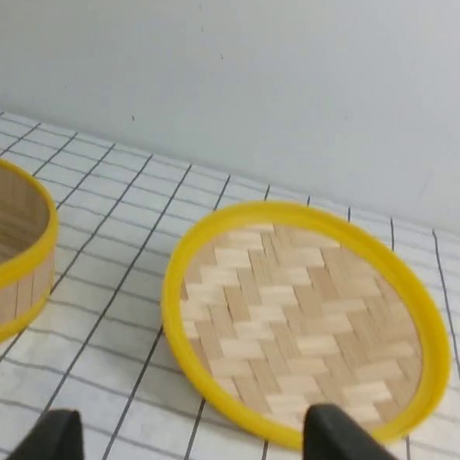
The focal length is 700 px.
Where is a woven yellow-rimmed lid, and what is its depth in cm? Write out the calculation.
Position in the image: (302, 319)
Edge pixels: (178, 246), (429, 413)
Span in pixels = √((429 - 178)² + (413 - 246)²) = 301 px
Real span ≈ 21.9 cm
Depth = focal length · real span / span in pixels = 700 · 21.9 / 301 = 50.9 cm
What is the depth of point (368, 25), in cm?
71.5
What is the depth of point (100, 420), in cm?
46.2
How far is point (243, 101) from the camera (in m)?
0.791
